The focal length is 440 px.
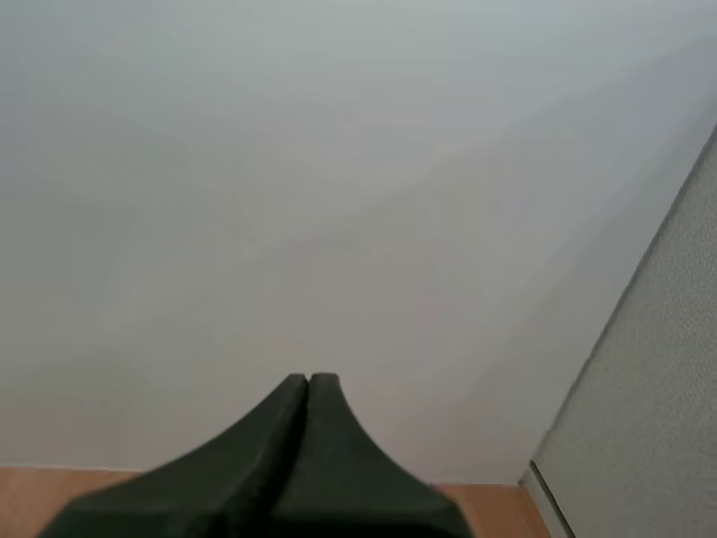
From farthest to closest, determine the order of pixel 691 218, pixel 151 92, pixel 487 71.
pixel 691 218 → pixel 487 71 → pixel 151 92

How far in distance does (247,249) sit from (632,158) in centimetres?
38.5

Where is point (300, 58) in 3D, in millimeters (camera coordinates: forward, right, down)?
(343, -48, -171)

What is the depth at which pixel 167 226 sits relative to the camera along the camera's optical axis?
1.301ft

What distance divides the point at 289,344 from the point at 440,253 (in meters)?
0.190

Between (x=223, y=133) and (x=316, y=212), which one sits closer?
(x=223, y=133)

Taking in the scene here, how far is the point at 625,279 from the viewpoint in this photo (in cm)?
49.1

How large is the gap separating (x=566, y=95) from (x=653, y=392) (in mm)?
324

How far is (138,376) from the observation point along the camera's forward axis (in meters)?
0.474

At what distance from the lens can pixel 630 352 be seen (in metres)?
0.492

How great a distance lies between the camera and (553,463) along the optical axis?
592 mm

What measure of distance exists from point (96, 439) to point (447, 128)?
0.526 meters

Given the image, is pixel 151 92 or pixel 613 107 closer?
pixel 151 92

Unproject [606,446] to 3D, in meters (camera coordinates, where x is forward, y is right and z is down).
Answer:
(0.510, 0.291, 0.206)

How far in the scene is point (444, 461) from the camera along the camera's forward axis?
1.965 feet

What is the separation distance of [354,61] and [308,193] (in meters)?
0.117

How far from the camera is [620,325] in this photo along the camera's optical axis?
508 millimetres

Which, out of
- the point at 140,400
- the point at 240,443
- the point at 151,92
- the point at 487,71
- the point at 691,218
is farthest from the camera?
the point at 140,400

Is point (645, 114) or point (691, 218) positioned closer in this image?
point (645, 114)

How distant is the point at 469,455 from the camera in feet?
1.969

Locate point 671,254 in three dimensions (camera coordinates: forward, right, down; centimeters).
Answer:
(45.6, 32.9, -2.0)

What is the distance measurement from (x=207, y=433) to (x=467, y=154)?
1.430 ft

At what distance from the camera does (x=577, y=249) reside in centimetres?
46.2
